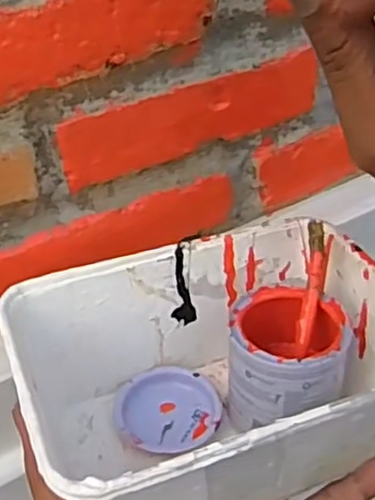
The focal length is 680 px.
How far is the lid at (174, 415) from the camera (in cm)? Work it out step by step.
Opposite edges: (113, 410), (223, 410)
Physical size: about 5.5 cm
Size in pixels = 223 - 113 = 110 px
Distance from the camera = focal length * physical size / size in pixels = 680 * 5.5 / 110 = 34.0 cm
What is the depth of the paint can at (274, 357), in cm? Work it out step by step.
Opposite edges: (270, 286), (269, 423)
Physical size: about 6.6 cm
Size in pixels = sqrt((270 - 269)^2 + (423 - 286)^2) = 137 px
Distance from the camera = focal length * physical size / size in pixels = 680 * 6.6 / 137 = 32.8 cm
